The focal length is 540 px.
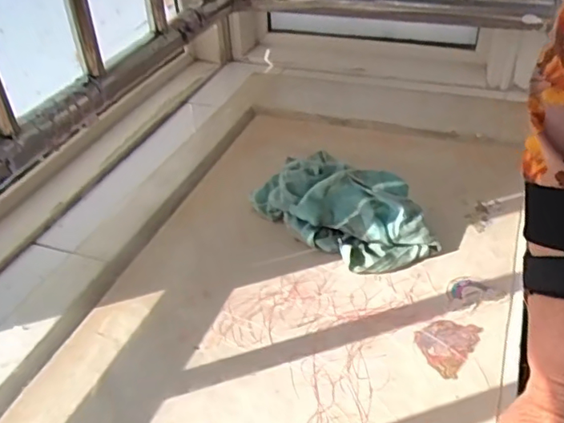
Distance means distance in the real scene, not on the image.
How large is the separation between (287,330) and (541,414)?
197 mm

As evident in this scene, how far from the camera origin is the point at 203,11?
0.723 m

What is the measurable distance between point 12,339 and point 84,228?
0.486 ft

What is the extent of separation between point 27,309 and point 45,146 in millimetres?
149

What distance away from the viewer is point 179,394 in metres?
0.412

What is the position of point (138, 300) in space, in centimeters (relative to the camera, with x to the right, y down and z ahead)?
(-13.1, 8.2, 49.2)

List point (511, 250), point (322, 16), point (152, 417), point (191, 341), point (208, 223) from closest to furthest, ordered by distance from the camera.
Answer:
point (152, 417), point (191, 341), point (511, 250), point (208, 223), point (322, 16)

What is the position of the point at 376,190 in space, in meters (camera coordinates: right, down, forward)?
(0.089, -0.020, 0.516)

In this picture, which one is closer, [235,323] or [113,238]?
[235,323]

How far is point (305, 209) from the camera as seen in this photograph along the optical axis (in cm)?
52.8

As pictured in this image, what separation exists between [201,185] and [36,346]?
25.8 cm

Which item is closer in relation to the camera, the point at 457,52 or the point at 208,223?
the point at 208,223

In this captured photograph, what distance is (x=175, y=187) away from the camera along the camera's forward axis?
0.638m

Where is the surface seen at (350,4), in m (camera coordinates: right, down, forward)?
(0.092, -0.280, 0.740)

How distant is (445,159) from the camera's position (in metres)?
0.649

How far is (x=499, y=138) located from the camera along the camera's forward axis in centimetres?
66.2

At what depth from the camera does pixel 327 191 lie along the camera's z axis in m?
0.524

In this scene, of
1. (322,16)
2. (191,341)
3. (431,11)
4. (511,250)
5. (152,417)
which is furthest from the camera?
(322,16)

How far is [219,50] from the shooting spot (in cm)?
92.5

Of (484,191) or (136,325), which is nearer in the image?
(136,325)

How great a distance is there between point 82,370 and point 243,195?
263 millimetres

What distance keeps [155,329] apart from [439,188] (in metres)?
0.339

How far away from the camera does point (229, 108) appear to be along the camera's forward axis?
2.560ft
